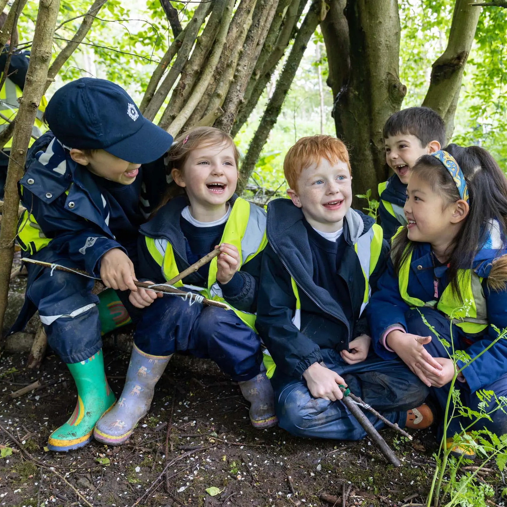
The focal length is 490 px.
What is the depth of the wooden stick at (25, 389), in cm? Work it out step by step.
Opposite edges: (9, 397), (40, 383)
Actual size ≈ 15.4 cm
Apparent size = √((40 − 9)² + (397 − 383)²) = 34 px
Depth = focal length × actual size / apparent size = 490 × 15.4 / 34 = 221.9 cm
